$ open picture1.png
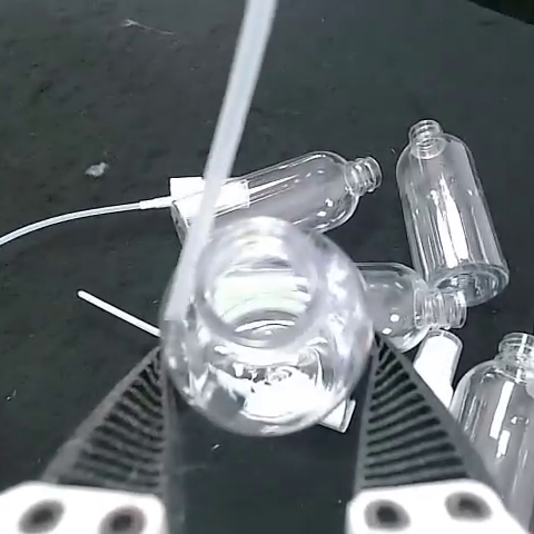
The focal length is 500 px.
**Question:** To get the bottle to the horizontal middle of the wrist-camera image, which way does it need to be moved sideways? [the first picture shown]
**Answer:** left

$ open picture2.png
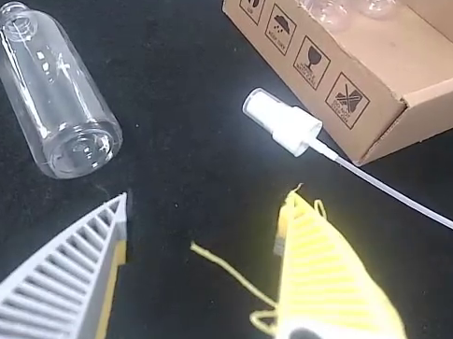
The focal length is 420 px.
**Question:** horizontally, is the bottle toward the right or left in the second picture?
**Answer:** left

